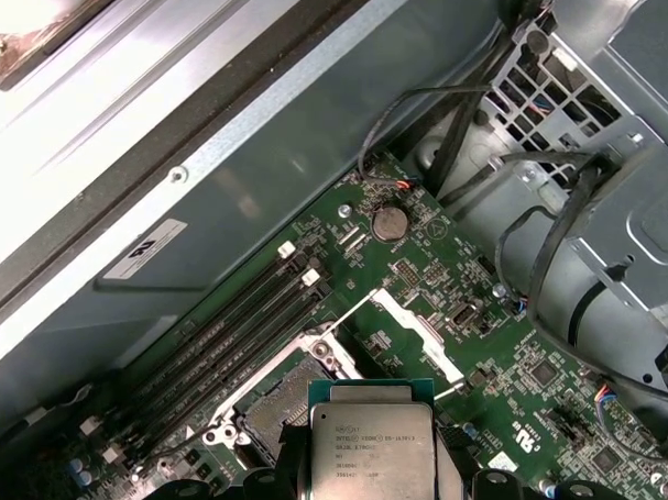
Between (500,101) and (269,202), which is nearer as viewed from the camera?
(269,202)

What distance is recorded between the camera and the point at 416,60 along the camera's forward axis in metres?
0.195

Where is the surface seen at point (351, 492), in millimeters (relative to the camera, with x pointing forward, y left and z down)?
(139, -6, 79)

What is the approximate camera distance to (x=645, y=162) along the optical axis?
172 millimetres

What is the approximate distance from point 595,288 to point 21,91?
1.277 ft

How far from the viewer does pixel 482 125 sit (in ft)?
0.900

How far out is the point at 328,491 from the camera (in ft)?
0.456

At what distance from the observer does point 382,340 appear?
0.251m

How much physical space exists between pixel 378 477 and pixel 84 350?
144mm

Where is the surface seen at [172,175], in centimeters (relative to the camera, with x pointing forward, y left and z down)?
(11.1, 4.1, -1.9)

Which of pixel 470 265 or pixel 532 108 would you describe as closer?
pixel 532 108

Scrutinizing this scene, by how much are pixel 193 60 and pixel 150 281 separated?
0.179 meters

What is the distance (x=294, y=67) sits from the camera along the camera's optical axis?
11.3 cm

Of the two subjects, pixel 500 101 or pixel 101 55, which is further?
pixel 101 55

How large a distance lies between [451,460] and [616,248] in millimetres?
110

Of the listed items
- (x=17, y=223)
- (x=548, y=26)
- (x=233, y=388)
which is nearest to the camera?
(x=548, y=26)

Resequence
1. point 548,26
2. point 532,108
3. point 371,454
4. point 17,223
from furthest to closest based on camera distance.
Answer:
1. point 17,223
2. point 532,108
3. point 548,26
4. point 371,454

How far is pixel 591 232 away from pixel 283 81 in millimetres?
134

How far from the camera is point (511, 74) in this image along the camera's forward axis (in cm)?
22.2

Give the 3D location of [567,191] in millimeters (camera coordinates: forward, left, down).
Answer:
(256, -139, -35)

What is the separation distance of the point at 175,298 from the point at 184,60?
167 millimetres

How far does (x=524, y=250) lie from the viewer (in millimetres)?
263

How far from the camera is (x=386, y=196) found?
25.8cm
